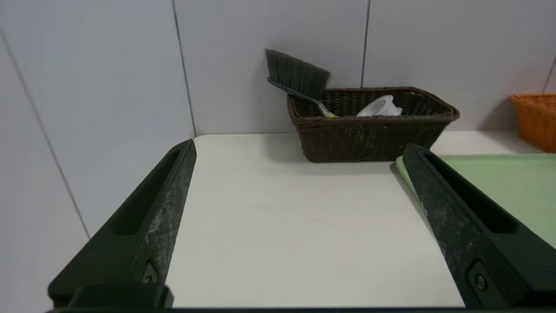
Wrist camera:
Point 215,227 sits 38.4 cm from the camera.
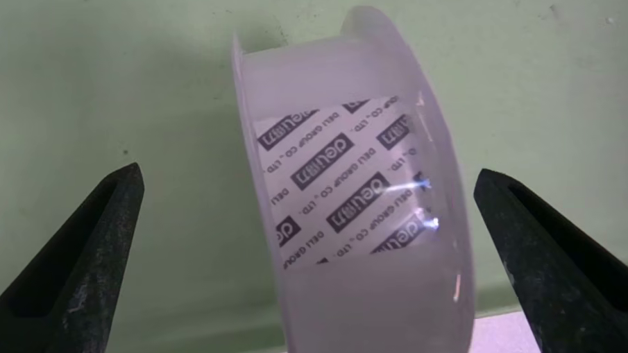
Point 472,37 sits 19.3 cm from the camera.
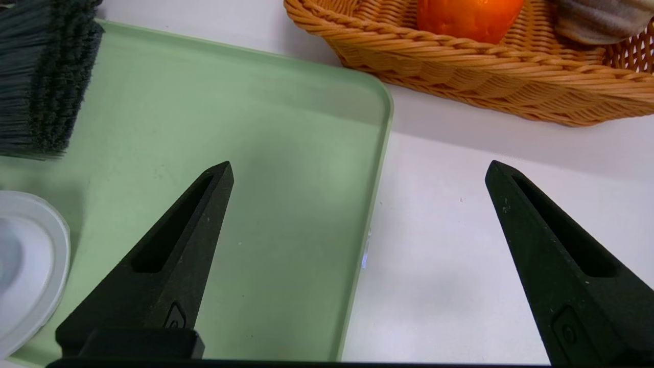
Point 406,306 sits 23.0 cm from the camera.
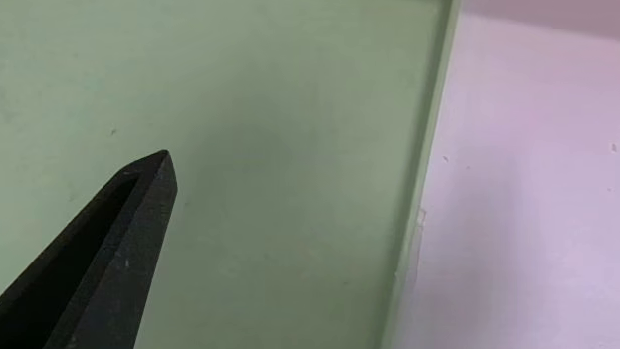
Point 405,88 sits 24.4 cm from the camera.
